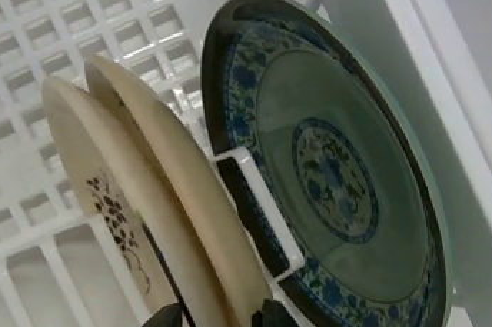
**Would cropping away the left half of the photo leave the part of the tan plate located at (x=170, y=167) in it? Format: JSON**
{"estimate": "no"}

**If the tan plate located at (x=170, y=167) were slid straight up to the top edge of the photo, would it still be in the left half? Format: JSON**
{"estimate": "yes"}

